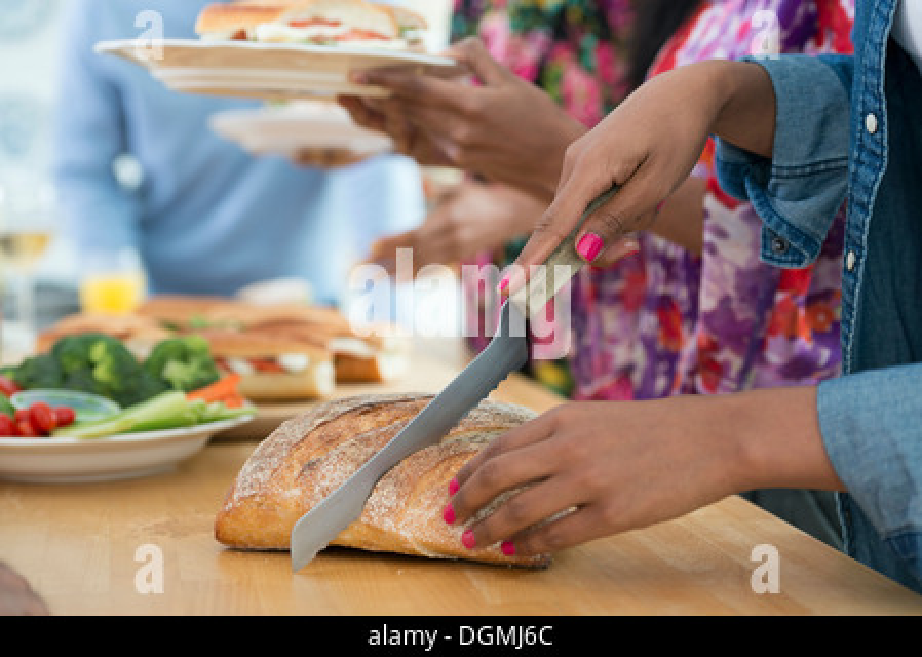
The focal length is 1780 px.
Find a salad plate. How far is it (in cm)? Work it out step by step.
Position in the image: (267, 68)
Endpoints: (95, 48), (456, 72)
Size in pixels = sqrt((456 - 95)^2 + (72 - 48)^2) = 362 px
Actual size: about 27.6 cm
Distance = focal length * actual size / size in pixels = 1780 * 27.6 / 362 = 135.7 cm
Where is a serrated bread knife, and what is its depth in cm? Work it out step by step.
Position in the image: (444, 403)
Endpoints: (292, 567), (612, 189)
Size in pixels = sqrt((612 - 292)^2 + (567 - 189)^2) = 495 px
Actual size: about 28.9 cm
Distance = focal length * actual size / size in pixels = 1780 * 28.9 / 495 = 103.9 cm
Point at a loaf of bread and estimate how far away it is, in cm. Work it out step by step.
Position in the image: (339, 456)
Endpoints: (228, 493), (532, 415)
Size in pixels = sqrt((532 - 228)^2 + (493 - 415)^2) = 314 px
Actual size: about 19.0 cm
Distance = focal length * actual size / size in pixels = 1780 * 19.0 / 314 = 107.7 cm
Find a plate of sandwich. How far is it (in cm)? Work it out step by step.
Position in the image: (300, 132)
Endpoints: (210, 122), (393, 144)
Size in pixels = sqrt((393 - 210)^2 + (144 - 122)^2) = 184 px
Actual size: about 19.1 cm
Distance = focal length * actual size / size in pixels = 1780 * 19.1 / 184 = 184.8 cm
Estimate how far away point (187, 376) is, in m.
1.36
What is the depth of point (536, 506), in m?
0.98
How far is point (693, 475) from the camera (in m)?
0.97
